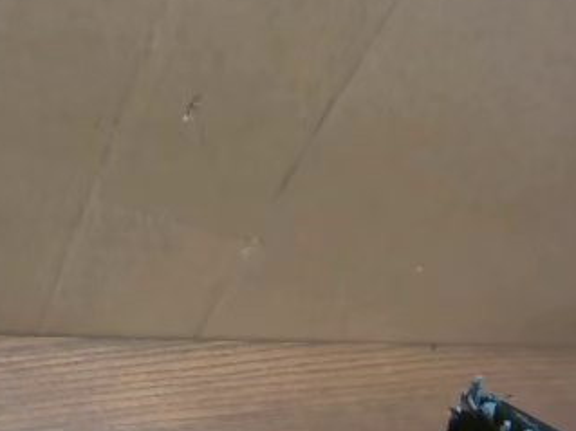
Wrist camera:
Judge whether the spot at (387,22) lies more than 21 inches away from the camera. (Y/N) N
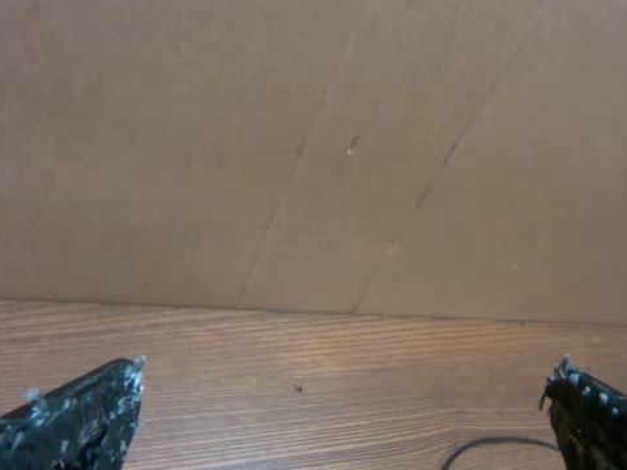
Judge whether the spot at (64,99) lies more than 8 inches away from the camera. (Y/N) Y
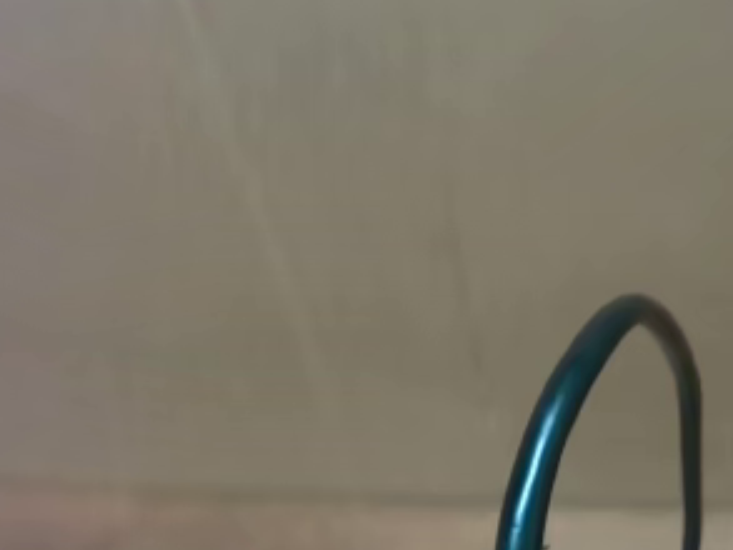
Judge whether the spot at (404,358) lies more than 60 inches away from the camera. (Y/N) N
